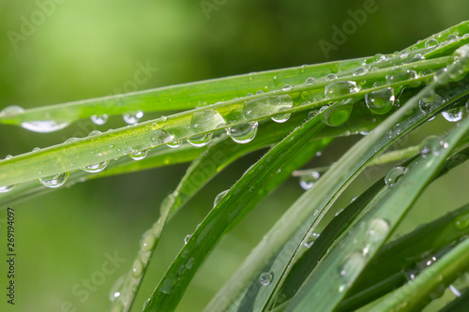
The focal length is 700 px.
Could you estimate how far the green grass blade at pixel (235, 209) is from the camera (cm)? 8.7 centimeters from the camera.
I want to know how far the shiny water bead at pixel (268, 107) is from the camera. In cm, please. Approximately 8.2 centimeters.
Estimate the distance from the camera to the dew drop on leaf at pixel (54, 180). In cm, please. That's 8.9 centimeters.
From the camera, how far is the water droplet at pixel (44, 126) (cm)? Around 9.3 centimeters.
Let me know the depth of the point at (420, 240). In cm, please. It's about 8.4 centimeters away.
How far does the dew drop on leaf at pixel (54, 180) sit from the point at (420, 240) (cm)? Somewhere around 4.6 centimeters.
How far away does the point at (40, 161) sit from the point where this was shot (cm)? That's 8.0 centimeters.
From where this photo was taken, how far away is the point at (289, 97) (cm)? 8.3 centimeters.
